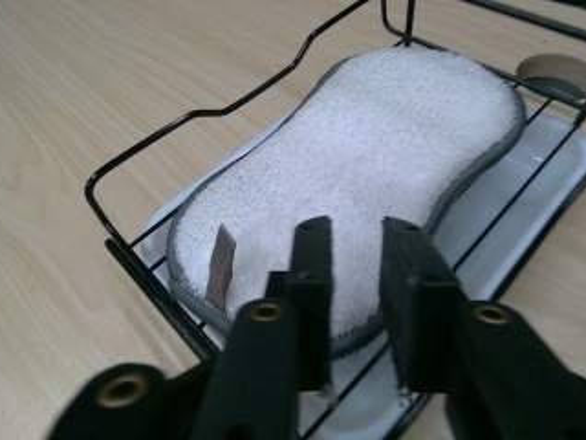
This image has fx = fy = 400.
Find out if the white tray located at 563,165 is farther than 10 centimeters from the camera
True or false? True.
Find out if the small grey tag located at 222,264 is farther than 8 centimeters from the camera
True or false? True.
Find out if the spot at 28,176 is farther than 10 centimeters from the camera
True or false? True.
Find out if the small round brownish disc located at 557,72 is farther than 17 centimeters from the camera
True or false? True.
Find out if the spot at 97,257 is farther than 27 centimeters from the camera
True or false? False.
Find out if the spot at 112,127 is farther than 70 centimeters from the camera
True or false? False.
